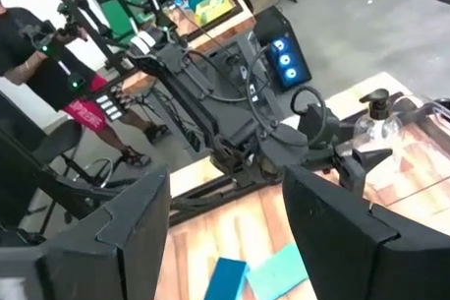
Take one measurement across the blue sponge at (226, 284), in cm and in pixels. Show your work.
Physical size ≈ 6.1 cm
Opposite edges: (211, 280), (242, 288)
Apparent size = √((242 - 211)² + (288 - 280)²) = 32 px
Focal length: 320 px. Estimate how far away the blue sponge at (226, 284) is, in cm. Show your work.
Depth = focal length × physical size / apparent size = 320 × 6.1 / 32 = 61.0 cm
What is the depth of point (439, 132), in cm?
58.1
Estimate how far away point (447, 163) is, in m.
0.541
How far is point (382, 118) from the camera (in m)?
0.488
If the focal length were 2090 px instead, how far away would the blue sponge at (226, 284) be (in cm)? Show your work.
Depth = focal length × physical size / apparent size = 2090 × 6.1 / 32 = 398.4 cm
